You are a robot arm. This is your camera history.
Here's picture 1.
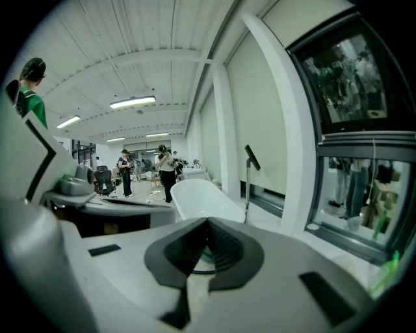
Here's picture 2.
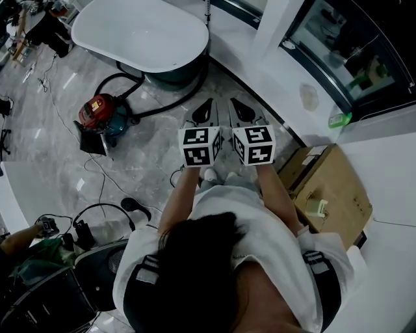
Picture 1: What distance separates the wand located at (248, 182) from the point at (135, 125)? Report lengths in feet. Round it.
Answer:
17 ft
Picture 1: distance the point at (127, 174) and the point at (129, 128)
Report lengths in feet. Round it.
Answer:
9 ft
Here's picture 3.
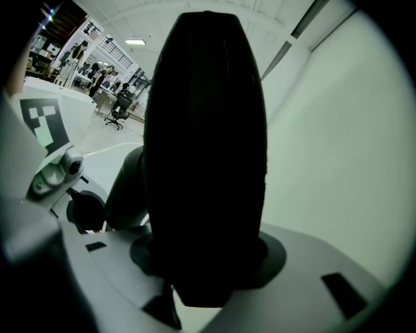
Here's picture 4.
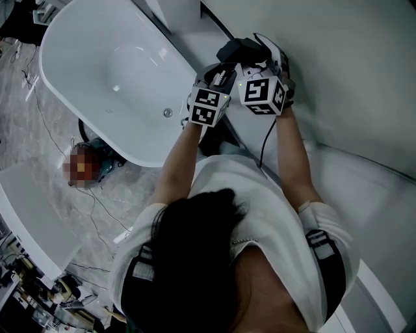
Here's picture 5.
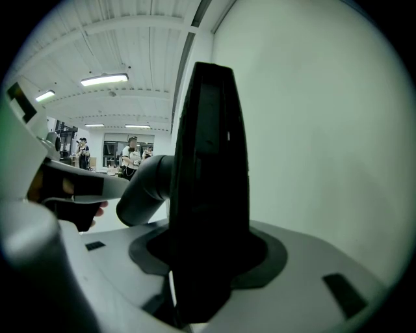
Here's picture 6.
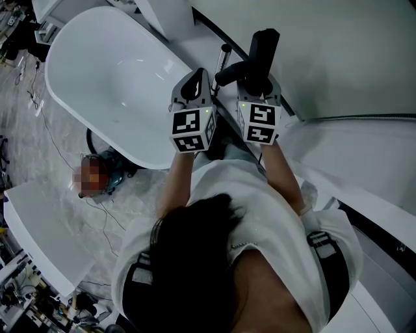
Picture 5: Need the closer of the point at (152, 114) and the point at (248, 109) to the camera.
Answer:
the point at (248, 109)
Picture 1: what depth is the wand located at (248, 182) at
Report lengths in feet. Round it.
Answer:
3 ft
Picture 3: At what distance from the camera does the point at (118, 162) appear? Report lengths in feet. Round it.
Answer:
2 ft
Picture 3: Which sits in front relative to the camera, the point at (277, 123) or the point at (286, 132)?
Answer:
the point at (286, 132)
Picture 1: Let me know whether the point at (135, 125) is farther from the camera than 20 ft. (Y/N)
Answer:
N
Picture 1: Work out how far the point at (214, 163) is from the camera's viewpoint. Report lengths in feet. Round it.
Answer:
7 ft
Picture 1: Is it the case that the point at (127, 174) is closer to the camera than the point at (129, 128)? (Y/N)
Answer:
Y
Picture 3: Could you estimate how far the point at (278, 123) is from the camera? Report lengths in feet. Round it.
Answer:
1 ft
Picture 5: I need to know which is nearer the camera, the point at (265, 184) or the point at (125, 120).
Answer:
the point at (265, 184)
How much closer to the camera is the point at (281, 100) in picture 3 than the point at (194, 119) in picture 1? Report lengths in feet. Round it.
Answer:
9 ft
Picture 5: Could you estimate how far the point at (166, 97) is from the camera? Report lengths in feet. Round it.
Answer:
7 ft
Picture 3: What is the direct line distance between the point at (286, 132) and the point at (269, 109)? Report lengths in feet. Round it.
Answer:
1 ft
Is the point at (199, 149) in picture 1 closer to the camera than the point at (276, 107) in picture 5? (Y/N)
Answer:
N
